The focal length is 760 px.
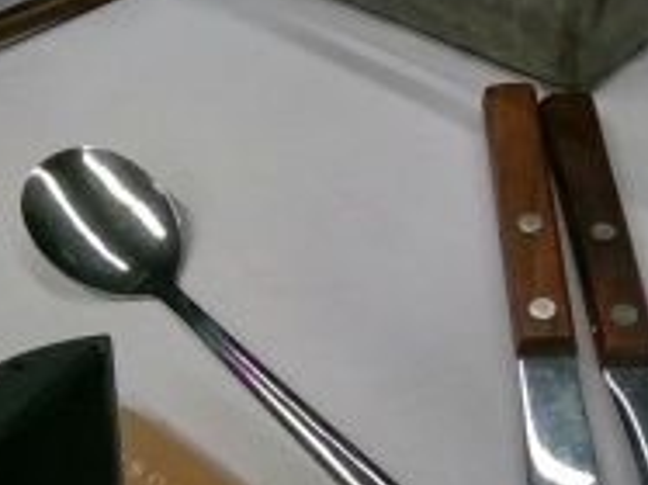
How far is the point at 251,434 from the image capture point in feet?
0.54

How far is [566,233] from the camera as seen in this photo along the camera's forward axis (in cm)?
18.8

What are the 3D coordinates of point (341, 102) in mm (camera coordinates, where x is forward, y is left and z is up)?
(250, -6, 45)

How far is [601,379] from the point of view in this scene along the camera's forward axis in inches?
6.16

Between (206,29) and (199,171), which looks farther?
(206,29)

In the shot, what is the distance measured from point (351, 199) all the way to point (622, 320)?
8.5 centimetres

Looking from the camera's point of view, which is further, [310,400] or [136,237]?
[136,237]

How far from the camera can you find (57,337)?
19.3cm

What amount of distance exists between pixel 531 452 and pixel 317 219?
0.303 ft

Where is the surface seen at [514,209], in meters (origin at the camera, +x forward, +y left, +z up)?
(0.188, -0.048, 0.008)

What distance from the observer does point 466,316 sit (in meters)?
0.18

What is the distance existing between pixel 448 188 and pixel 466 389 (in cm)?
6.8

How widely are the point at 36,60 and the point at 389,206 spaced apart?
0.17m

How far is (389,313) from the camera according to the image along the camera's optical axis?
0.18 m

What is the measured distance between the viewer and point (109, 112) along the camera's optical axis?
269 millimetres

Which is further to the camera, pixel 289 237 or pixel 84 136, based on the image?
pixel 84 136

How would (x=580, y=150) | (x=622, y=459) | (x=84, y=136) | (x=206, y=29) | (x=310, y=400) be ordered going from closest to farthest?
(x=622, y=459), (x=310, y=400), (x=580, y=150), (x=84, y=136), (x=206, y=29)

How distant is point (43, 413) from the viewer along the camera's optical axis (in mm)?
73

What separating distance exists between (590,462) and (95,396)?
0.326 feet

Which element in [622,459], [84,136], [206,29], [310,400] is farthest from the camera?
[206,29]

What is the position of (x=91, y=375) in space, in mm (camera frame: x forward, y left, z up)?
(81, 24, -14)

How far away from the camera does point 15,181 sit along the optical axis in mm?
248

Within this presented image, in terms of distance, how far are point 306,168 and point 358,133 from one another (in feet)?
0.07
